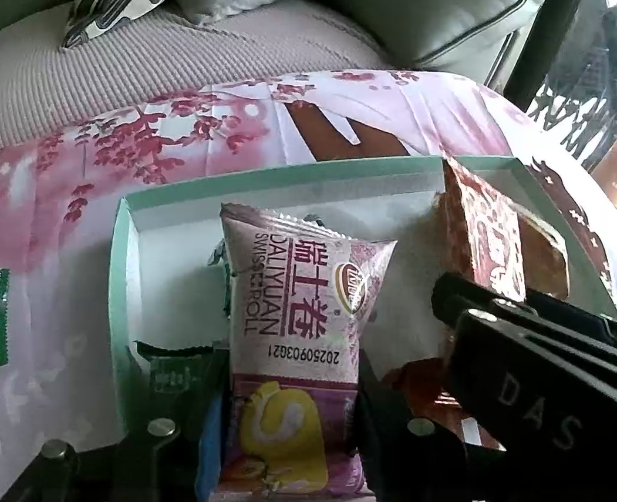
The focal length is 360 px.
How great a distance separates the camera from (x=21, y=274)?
0.166 m

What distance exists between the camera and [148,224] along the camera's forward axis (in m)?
0.189

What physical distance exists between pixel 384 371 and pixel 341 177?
11.7 centimetres

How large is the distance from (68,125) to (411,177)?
289 millimetres

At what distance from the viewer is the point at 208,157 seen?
237 millimetres

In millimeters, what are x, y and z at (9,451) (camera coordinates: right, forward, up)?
(-147, 111, -98)

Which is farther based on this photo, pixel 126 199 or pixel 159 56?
pixel 159 56

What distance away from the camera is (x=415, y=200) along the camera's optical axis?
9.50 inches

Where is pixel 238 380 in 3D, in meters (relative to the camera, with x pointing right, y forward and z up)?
(-0.018, 0.090, -0.034)

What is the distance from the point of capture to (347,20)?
427 mm

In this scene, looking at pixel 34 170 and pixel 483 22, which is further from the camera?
pixel 483 22

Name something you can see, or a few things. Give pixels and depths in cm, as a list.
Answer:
- crinkly pink-purple Swiss roll packet (297, 334): 9.6 cm

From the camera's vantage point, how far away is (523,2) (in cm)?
36.1

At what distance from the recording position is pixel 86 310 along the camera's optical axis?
0.164 m

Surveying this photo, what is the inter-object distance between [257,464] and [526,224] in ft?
0.603

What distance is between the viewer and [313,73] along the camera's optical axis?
335mm

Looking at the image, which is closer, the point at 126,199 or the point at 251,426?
the point at 251,426

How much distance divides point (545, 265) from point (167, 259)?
0.218m
